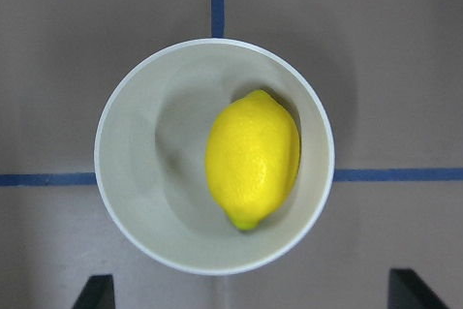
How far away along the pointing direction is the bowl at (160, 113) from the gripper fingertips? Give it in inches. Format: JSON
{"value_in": 7.4}
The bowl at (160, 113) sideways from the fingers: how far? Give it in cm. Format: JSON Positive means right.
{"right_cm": -5.4}
